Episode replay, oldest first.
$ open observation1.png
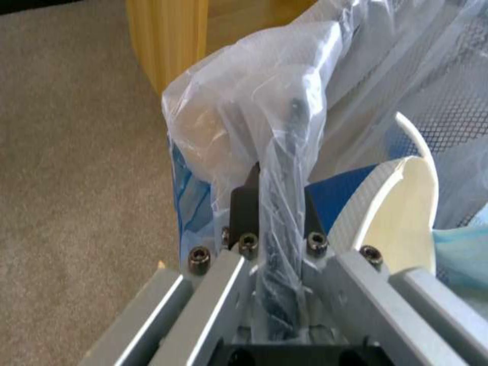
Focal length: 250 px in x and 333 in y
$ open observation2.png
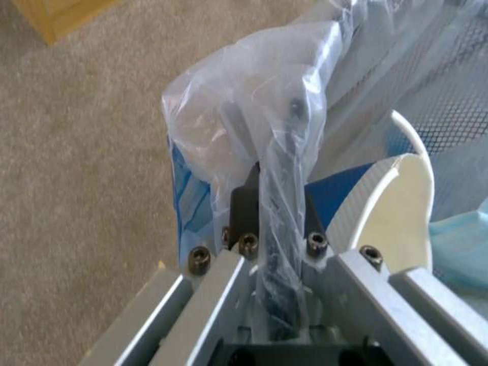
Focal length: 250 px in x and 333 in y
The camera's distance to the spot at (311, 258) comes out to 0.100 m.
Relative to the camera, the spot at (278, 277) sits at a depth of 0.098 m.
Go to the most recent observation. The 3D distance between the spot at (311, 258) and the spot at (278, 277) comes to 0.015 m.
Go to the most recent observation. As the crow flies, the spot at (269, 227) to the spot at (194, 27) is 0.577 m.
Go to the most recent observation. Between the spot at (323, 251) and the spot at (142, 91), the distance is 0.485 m.
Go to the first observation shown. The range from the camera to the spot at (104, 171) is 0.568 m.
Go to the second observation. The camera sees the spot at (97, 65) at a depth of 0.476 m.
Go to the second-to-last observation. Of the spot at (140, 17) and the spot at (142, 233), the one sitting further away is the spot at (140, 17).
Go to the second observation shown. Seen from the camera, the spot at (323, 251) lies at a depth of 0.099 m.
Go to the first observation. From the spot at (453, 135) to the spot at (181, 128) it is 0.208 m.
